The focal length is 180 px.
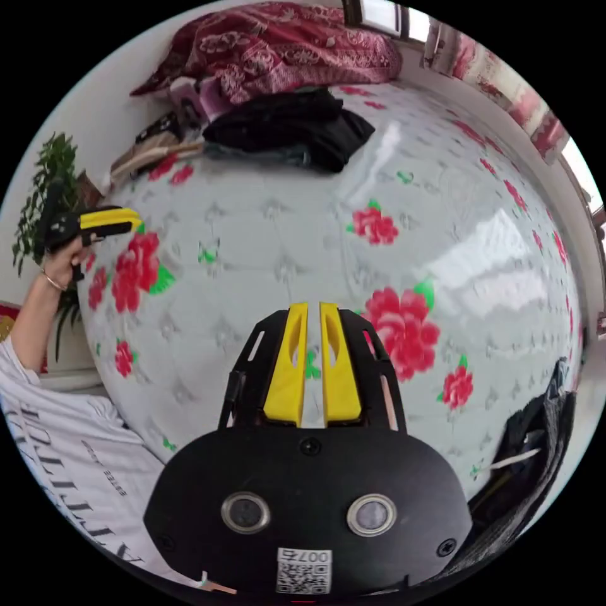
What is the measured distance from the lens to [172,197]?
308 mm

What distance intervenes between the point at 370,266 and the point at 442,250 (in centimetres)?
15.0

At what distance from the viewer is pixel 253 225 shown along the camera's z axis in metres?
0.278

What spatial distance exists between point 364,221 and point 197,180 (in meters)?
0.387

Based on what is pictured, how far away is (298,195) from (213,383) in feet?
1.149

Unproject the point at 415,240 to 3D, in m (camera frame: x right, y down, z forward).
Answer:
(0.191, -0.119, 0.256)

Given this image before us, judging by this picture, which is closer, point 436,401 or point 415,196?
point 436,401

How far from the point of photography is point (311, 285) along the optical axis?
10.11 inches

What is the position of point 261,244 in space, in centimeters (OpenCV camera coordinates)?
(-7.0, -10.6, 27.1)

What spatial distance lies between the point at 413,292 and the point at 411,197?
19.8 cm

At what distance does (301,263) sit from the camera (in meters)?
0.262

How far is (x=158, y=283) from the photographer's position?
0.275 metres

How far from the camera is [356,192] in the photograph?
0.276 metres

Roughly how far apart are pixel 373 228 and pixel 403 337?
0.180 metres

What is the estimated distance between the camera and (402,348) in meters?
0.236

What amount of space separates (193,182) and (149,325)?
0.338 metres

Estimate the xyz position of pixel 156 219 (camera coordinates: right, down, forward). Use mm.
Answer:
(-351, -214, 301)

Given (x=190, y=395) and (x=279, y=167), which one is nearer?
(x=190, y=395)

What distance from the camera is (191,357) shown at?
0.829 ft

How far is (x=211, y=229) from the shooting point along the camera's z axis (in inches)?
11.12
